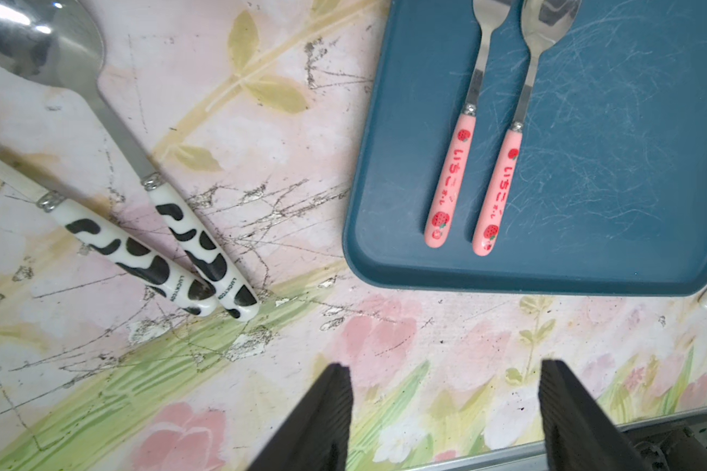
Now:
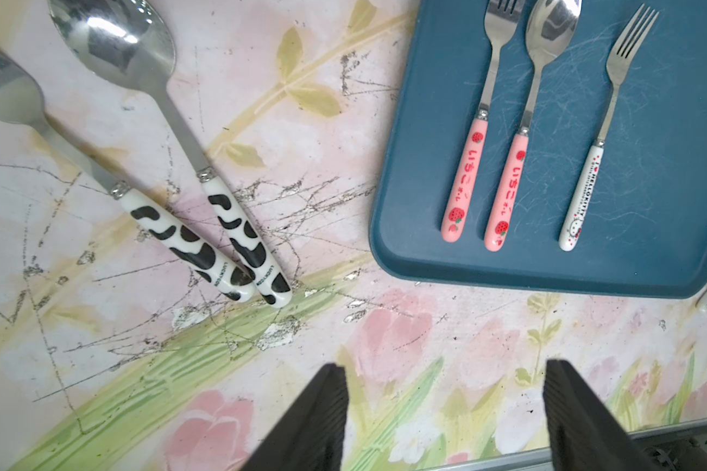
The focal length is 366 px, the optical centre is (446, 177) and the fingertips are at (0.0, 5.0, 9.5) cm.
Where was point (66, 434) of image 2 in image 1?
[22, 451]
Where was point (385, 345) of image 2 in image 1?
[366, 352]
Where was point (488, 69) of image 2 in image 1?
[477, 57]
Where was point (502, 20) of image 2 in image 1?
[492, 1]
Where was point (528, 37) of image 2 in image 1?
[523, 19]
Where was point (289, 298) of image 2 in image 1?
[257, 310]
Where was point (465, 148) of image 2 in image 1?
[450, 147]
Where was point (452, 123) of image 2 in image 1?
[436, 119]
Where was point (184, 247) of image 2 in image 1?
[132, 262]
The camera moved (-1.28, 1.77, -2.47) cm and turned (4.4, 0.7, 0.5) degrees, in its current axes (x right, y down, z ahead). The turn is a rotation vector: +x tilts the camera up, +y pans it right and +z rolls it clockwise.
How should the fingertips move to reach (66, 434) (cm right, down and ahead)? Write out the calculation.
Match in image 1: (22, 451)
Lens distortion: small
With the camera's turn undone = (22, 451) rotated by (-4.4, -0.7, -0.5) degrees = (-14, 506)
Disparity in x = -14 - 66 = -80 px
Pixels from centre = -14 - 446 = -460 px
Depth = (focal length × move right - pixels from centre × move ahead) / disparity = (366 × (-1.28) - (-460) × (-2.47)) / (-80) = (-468.48 - 1136.2) / (-80) = -1604.68 / (-80) = 20.1 cm
Right of the camera ≈ -21.0 cm
Down from the camera ≈ 13.3 cm
Offset = (right, down, depth) - fingertips = (-21.0, 13.3, 20.1) - (0.0, 5.0, 9.5) = (-21.0, 8.3, 10.6) cm
Would closing now pinch that exact spot? no
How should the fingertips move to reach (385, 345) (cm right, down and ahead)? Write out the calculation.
Match in image 1: (366, 352)
Lens distortion: small
With the camera's turn undone = (366, 352) rotated by (-4.4, -0.7, -0.5) degrees = (360, 389)
Disparity in y = 389 - 345 = 44 px
Pixels from centre = 389 - 177 = 212 px
Depth = (focal length × move down - pixels from centre × move ahead) / disparity = (366 × 1.77 - 212 × (-2.47)) / 44 = (647.82 - (-523.64)) / 44 = 1171.46 / 44 = 26.6 cm
Right of the camera ≈ -4.4 cm
Down from the camera ≈ 11.5 cm
Offset = (right, down, depth) - fingertips = (-4.4, 11.5, 26.6) - (0.0, 5.0, 9.5) = (-4.4, 6.5, 17.1) cm
Would closing now pinch that exact spot? no
